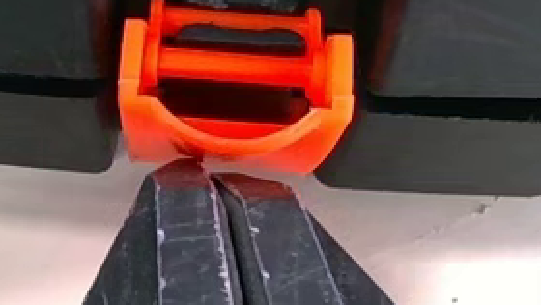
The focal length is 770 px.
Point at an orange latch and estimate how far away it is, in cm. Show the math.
Location: (194, 64)
Edge pixels: (121, 76), (352, 94)
Apparent size = sqrt((352 - 121)^2 + (94 - 76)^2) = 232 px
True size ≈ 2.6 cm
Depth = focal length * true size / apparent size = 770 * 2.6 / 232 = 8.6 cm
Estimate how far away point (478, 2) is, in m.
0.085
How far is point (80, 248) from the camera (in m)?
0.125
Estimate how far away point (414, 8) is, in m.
0.086
